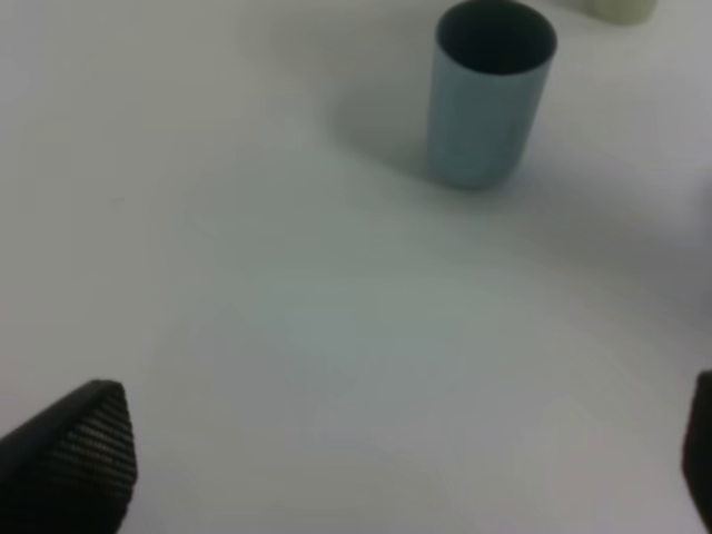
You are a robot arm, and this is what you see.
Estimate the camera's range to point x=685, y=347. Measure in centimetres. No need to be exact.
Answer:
35
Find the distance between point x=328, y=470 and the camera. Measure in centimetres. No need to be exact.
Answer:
31
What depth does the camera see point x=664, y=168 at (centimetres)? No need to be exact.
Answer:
44
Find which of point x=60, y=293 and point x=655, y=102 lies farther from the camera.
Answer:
point x=655, y=102
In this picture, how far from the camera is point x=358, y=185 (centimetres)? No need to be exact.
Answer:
43
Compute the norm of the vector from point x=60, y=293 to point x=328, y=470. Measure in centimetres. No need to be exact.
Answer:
18
